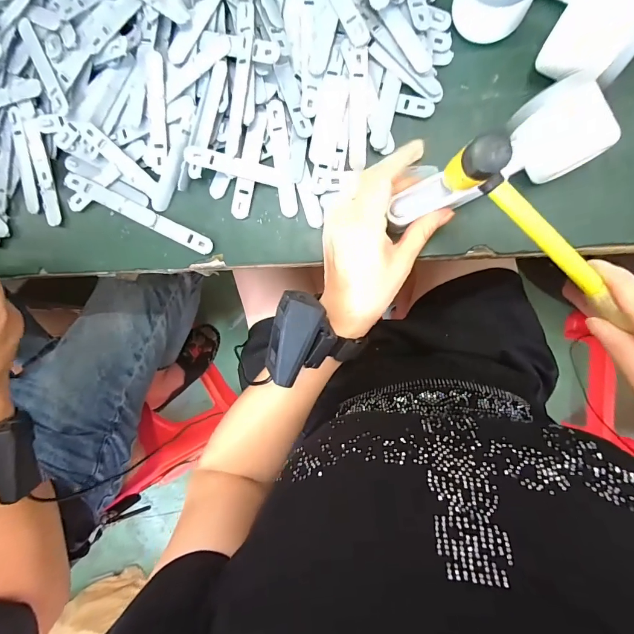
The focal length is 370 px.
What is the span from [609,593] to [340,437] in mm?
135

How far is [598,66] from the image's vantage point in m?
0.259

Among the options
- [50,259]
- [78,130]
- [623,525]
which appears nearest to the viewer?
[623,525]

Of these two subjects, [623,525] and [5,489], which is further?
[5,489]

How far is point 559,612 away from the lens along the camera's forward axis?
0.150 meters

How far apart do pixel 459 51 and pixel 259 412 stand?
35.8 cm

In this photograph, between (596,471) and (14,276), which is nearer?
(596,471)

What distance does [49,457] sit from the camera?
0.518 metres

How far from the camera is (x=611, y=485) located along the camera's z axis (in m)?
0.184

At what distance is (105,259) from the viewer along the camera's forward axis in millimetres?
361

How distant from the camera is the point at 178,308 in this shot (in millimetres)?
612

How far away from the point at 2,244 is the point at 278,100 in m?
0.311

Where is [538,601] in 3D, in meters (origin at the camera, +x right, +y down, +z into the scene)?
(0.093, 0.119, 0.154)

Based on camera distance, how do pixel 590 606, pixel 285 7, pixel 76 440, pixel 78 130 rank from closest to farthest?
1. pixel 590 606
2. pixel 285 7
3. pixel 78 130
4. pixel 76 440

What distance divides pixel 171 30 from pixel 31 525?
0.474 metres

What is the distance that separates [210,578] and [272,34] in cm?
38.8

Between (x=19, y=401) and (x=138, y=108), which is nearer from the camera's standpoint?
(x=138, y=108)

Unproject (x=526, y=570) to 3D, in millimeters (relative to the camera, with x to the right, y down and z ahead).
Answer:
(93, 112, 163)

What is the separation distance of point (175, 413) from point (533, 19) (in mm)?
1047

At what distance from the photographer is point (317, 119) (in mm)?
315

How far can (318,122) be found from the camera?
31.5 cm

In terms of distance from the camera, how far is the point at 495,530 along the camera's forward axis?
17.4 cm

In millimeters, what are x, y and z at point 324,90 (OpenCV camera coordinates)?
(6, -191, 310)
